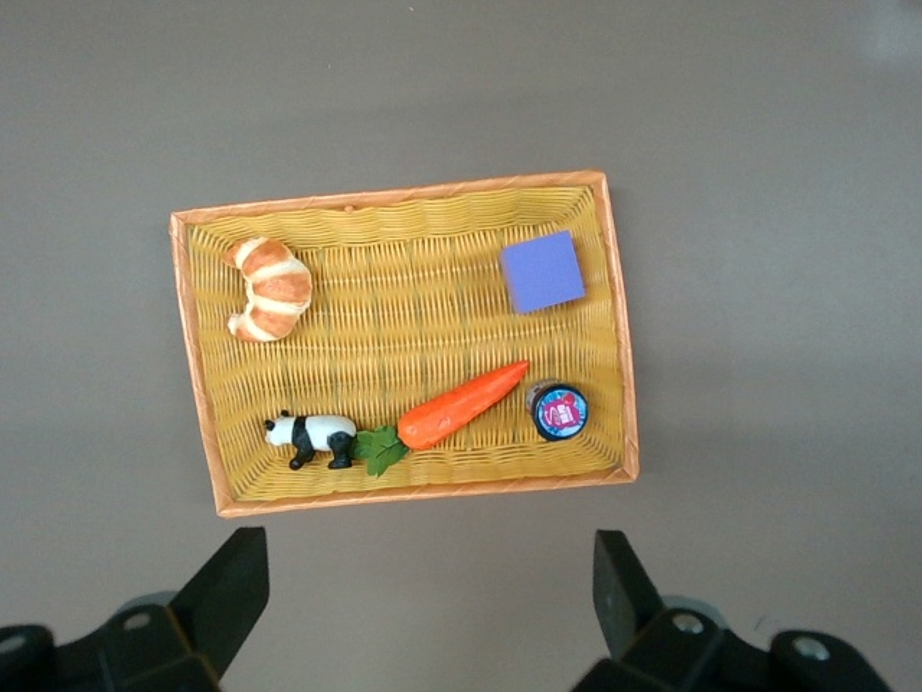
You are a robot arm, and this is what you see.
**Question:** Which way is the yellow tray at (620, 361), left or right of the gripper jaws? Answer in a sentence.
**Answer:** To reach the yellow tray, the hand has to go right.

